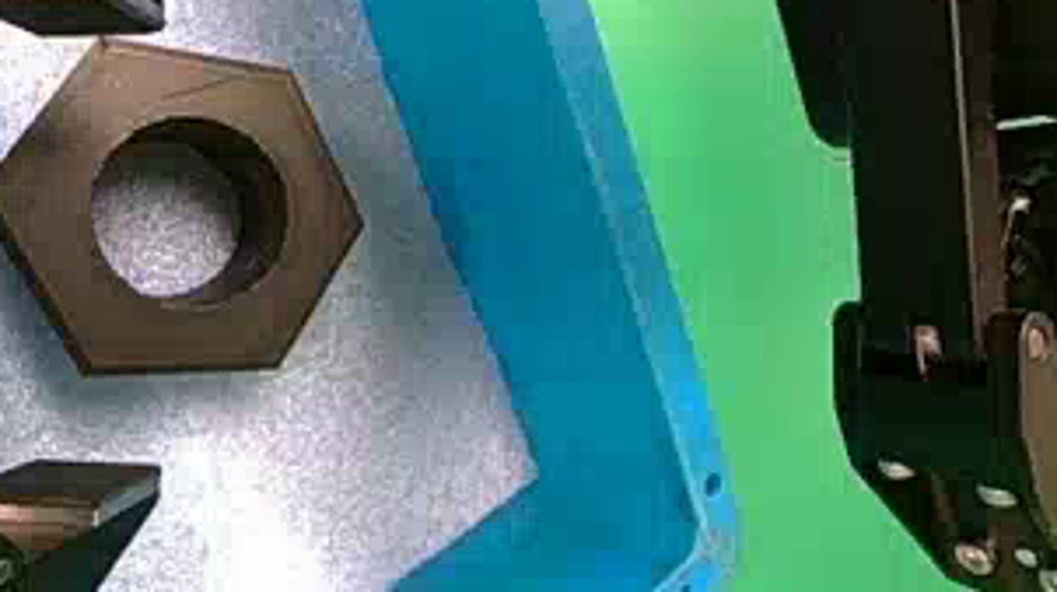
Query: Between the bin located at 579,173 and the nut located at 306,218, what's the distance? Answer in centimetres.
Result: about 8.3 centimetres
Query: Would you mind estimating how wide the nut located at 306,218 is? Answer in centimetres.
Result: about 8.5 centimetres
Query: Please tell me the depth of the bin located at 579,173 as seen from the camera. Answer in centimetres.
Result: about 23.5 centimetres
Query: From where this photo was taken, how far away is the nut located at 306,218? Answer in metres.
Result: about 0.220 metres
